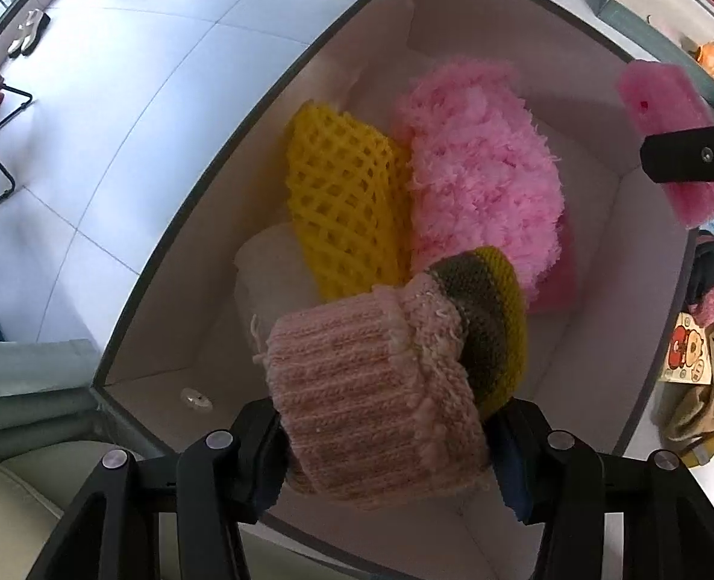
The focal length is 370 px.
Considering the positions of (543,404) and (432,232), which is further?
(543,404)

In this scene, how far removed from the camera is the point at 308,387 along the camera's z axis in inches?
3.09

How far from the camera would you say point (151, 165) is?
80.2cm

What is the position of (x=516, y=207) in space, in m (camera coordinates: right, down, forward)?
(0.070, -0.036, 0.151)

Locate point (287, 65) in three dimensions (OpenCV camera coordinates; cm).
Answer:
(-19.5, -57.9, 83.0)

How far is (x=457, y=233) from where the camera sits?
151 millimetres

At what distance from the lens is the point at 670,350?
0.188 metres

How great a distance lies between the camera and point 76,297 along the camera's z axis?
769 mm

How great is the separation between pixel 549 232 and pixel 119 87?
1.218 meters

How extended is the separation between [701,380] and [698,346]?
2.9cm

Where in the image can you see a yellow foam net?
(339, 211)

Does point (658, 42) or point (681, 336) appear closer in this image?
point (681, 336)

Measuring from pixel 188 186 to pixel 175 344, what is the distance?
74.8cm

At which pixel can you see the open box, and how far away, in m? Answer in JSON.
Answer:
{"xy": [194, 201], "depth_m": 0.126}

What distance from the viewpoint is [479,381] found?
0.272ft

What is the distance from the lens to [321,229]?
15.0 centimetres

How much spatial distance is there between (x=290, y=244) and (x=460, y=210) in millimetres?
76

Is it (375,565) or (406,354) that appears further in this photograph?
(375,565)

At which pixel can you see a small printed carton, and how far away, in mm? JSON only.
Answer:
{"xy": [688, 349], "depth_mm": 187}

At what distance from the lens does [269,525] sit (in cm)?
11.3
